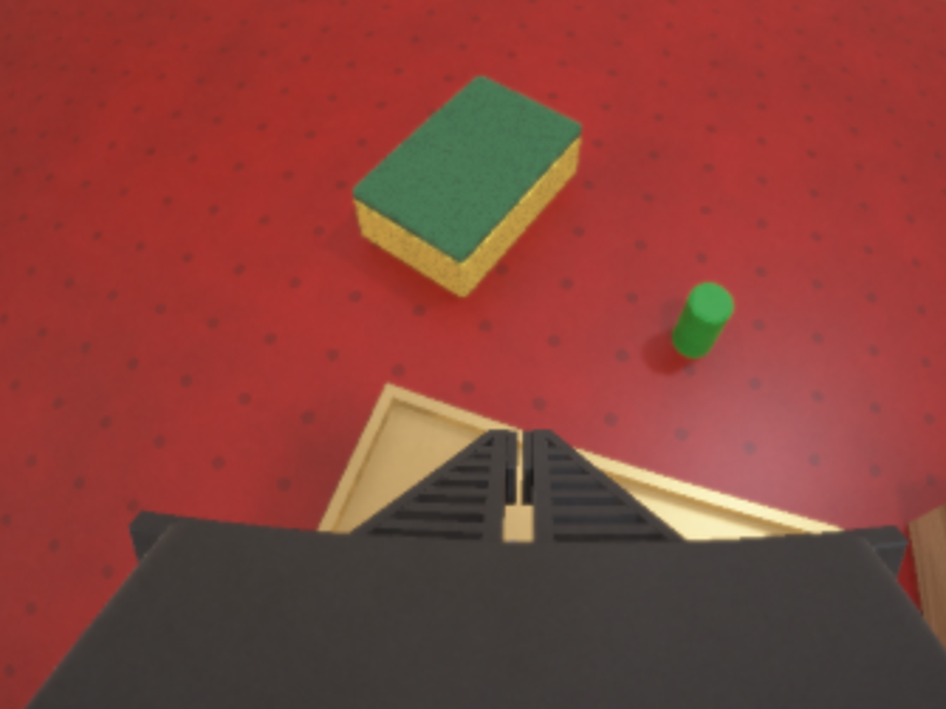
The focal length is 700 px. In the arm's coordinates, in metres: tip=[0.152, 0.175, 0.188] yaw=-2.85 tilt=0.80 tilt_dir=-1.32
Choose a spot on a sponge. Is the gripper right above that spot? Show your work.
Sponge: at (467, 182)
Where the gripper would land if lowered straight down: (506, 548)
Error right in the picture ≈ -0.021 m
Error up in the picture ≈ 0.149 m
Picture right, in the arm's axes = (cos(yaw), sin(yaw)) = (cos(-2.85), sin(-2.85)) = (-0.958, -0.287)
Picture up, in the arm's axes = (-sin(yaw), cos(yaw)) = (0.287, -0.958)
Move = error right × picture right + error up × picture up = -0.021 × (-0.958, -0.287) + 0.149 × (0.287, -0.958) = (0.063, -0.137) m
Target = tip + move = (0.152, 0.175) + (0.063, -0.137) = (0.215, 0.038) m
Distance to move = √(0.063² + (-0.137)²) = 0.151 m
Lined up (within 0.02 m)? 0.151 ≥ 0.02, so no
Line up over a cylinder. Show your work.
Cylinder: at (701, 320)
Where the gripper would land if lowered straight down: (506, 548)
Error right in the picture ≈ 0.075 m
Error up in the picture ≈ 0.084 m
Picture right, in the arm's axes = (cos(yaw), sin(yaw)) = (cos(-2.85), sin(-2.85)) = (-0.958, -0.287)
Picture up, in the arm's axes = (-sin(yaw), cos(yaw)) = (0.287, -0.958)
Move = error right × picture right + error up × picture up = 0.075 × (-0.958, -0.287) + 0.084 × (0.287, -0.958) = (-0.048, -0.102) m
Target = tip + move = (0.152, 0.175) + (-0.048, -0.102) = (0.104, 0.073) m
Distance to move = √((-0.048)² + (-0.102)²) = 0.113 m
Lined up already (within 0.02 m)? 0.113 ≥ 0.02, so no
